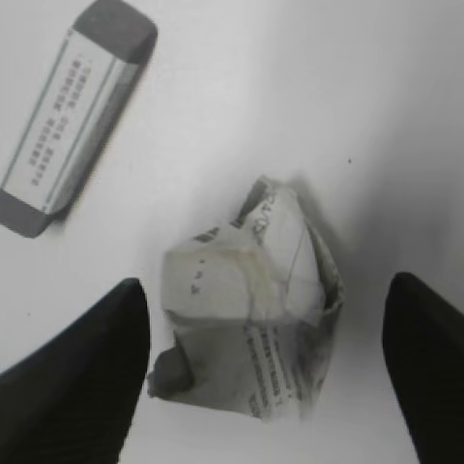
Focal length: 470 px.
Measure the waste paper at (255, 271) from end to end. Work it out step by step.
True size ≈ 6.0 cm
Endpoints: (228, 409), (273, 180)
Size in pixels = sqrt((273 - 228)^2 + (409 - 180)^2) = 233 px
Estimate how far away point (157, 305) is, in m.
0.14
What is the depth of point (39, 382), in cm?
7.5
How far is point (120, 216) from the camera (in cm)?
13.1
